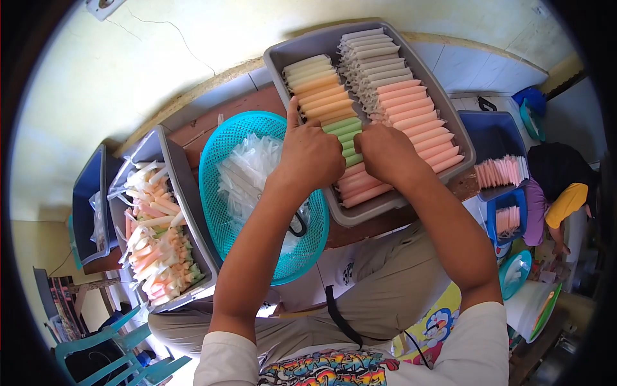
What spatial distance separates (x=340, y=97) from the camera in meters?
0.375

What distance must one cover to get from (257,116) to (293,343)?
49.9 centimetres

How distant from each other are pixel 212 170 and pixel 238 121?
0.372ft

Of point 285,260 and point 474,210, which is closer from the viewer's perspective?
point 285,260

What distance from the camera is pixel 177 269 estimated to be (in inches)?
14.37

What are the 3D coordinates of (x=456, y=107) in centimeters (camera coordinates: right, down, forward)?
(70.8, -45.5, 68.5)

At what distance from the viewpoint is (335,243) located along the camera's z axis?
1.382 feet

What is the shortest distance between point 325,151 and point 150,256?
1.377ft

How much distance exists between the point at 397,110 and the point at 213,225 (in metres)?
0.418

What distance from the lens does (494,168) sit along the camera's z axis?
1.907 ft

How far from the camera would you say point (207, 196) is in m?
0.352

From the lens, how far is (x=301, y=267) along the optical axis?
1.069 feet

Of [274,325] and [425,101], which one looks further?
[274,325]

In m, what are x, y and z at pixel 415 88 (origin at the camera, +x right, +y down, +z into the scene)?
(0.215, -0.232, 0.317)

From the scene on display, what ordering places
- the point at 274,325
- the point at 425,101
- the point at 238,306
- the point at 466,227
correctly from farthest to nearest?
the point at 274,325
the point at 425,101
the point at 238,306
the point at 466,227

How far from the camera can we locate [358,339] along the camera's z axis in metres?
0.358

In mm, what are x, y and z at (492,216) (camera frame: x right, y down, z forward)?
(798, 72, 591)

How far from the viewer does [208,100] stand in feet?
1.420

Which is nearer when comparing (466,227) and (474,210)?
(466,227)

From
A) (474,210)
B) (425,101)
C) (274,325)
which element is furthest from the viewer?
(474,210)

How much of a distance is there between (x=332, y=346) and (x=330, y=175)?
371 mm

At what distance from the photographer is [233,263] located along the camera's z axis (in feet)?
0.785

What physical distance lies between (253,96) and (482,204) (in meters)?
0.997
